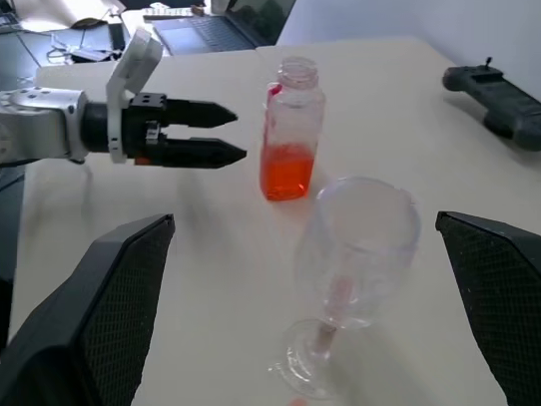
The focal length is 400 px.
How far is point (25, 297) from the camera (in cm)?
34.8
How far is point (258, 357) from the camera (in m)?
0.32
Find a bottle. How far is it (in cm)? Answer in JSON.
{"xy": [295, 108], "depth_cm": 37.6}
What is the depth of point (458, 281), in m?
0.10
